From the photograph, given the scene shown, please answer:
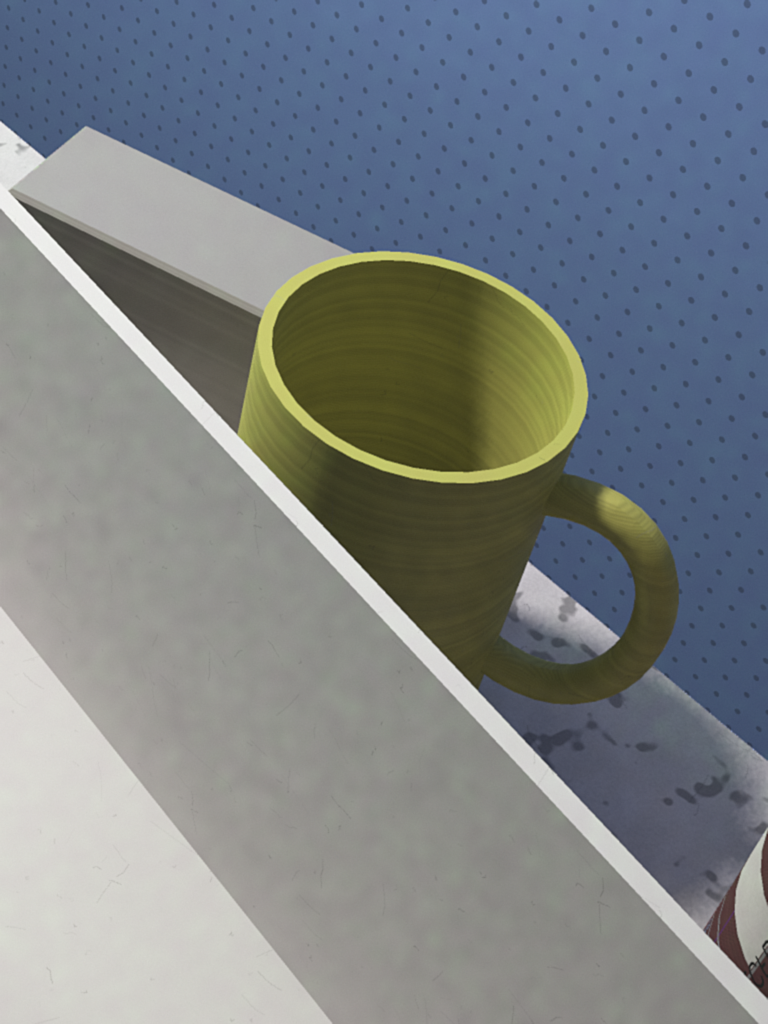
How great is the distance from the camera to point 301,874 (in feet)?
1.239

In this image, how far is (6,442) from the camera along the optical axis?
413mm

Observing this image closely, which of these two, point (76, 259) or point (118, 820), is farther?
point (76, 259)

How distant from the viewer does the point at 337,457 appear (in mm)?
372

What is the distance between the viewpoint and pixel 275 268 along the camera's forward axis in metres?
0.472

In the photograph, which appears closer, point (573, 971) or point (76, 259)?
point (573, 971)

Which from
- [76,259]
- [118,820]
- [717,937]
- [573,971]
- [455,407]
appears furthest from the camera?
[76,259]

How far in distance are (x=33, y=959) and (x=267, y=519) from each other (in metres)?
0.120

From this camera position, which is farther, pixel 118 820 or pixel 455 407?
pixel 455 407

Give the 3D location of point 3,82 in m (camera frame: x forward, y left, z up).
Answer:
(0.809, 0.169, 0.191)

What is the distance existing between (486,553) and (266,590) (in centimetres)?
6.5

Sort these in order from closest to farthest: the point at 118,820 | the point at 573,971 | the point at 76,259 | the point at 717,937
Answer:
the point at 573,971, the point at 717,937, the point at 118,820, the point at 76,259

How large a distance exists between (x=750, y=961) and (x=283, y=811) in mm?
100

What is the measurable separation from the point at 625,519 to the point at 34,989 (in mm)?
161

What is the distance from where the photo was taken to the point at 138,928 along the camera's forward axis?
0.398m

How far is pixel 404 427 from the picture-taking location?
0.454 metres

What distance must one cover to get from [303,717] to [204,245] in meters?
0.165

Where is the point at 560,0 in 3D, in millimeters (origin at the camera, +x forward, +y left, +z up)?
(573, -56, 161)

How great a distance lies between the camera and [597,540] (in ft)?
2.196

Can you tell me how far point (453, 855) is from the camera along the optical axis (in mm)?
328

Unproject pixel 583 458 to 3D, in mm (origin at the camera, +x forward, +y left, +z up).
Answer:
(656, -72, 19)

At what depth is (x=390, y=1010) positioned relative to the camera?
1.211ft
